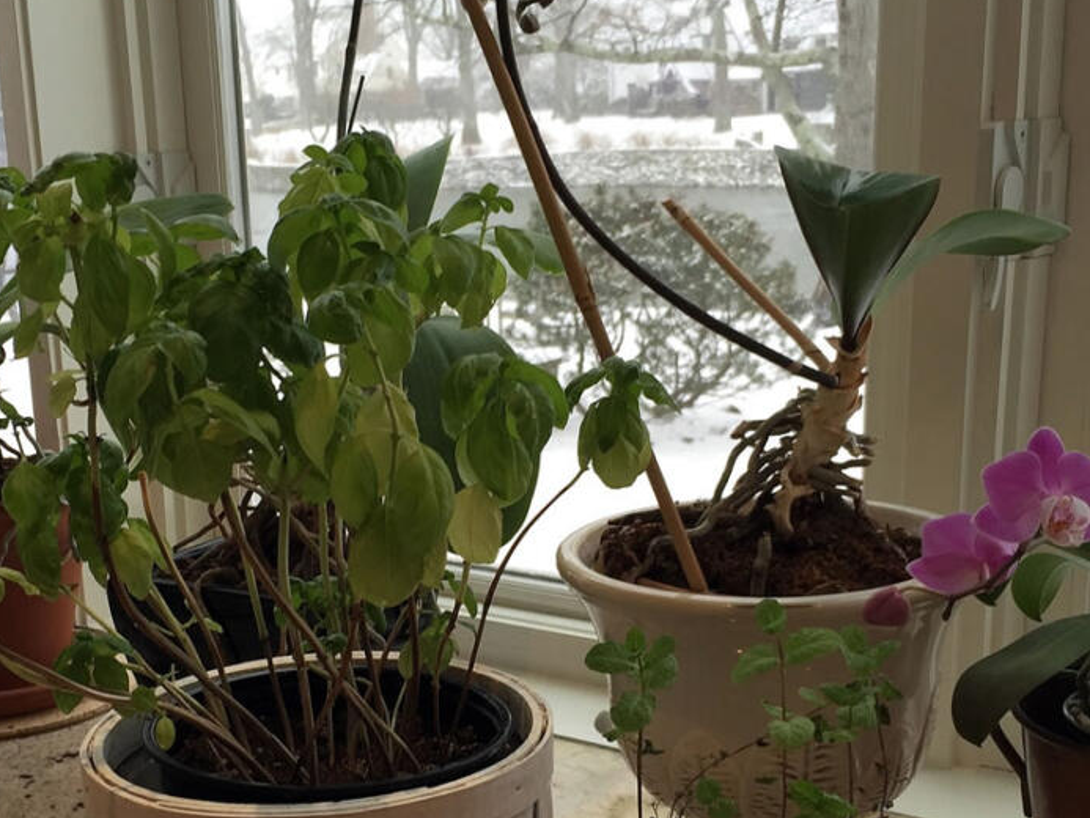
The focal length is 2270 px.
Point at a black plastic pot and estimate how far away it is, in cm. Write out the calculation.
Position in the image: (261, 702)
Opposite edges: (107, 760), (516, 730)
Span in pixels = sqrt((516 - 107)^2 + (760 - 730)^2) = 410 px
True span ≈ 18.6 cm
Distance = focal length * true span / span in pixels = 2270 * 18.6 / 410 = 103.0 cm
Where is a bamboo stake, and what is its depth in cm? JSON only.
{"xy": [549, 208], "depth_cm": 98.4}
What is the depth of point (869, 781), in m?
1.088
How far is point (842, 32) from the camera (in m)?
1.307
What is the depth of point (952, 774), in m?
1.351
